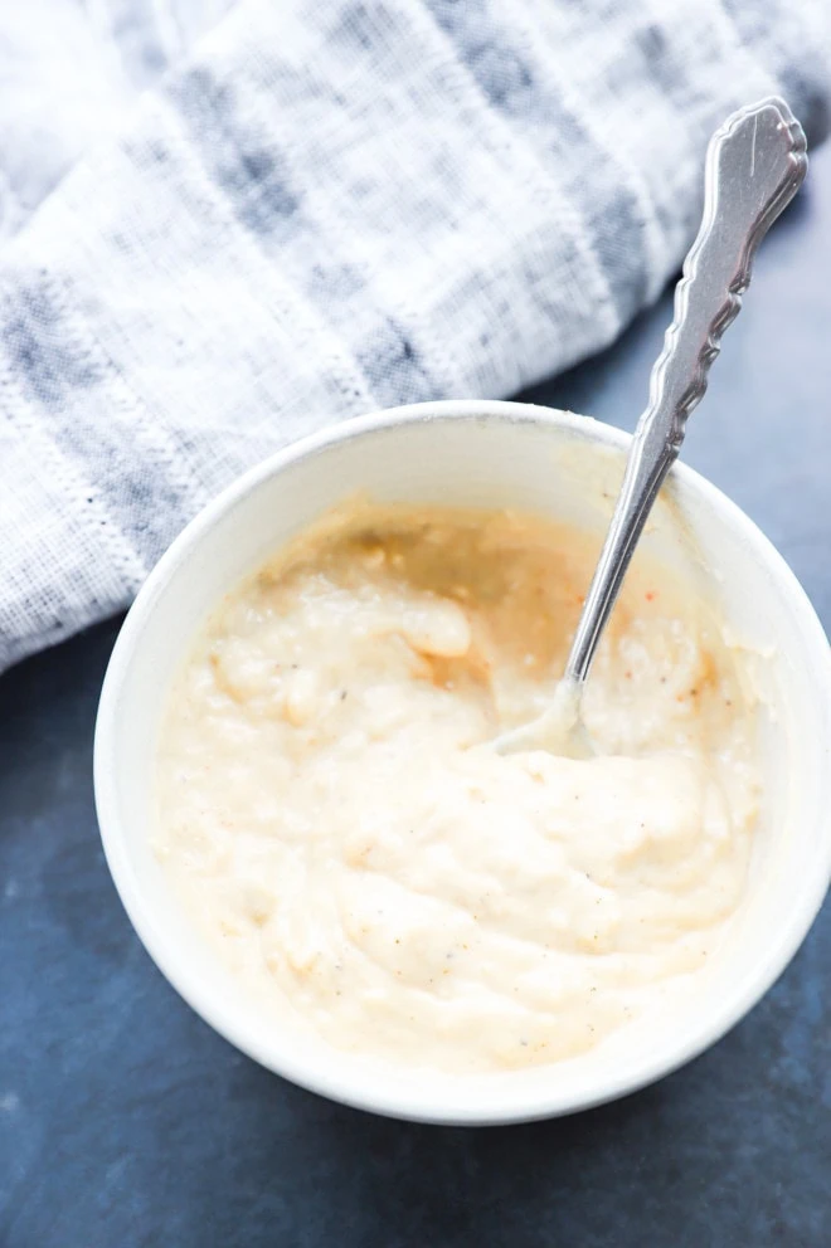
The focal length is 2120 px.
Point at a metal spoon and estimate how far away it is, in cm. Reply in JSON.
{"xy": [681, 373], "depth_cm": 32.3}
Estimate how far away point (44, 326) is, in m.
0.364
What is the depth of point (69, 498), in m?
0.360
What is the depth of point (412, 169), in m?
0.371
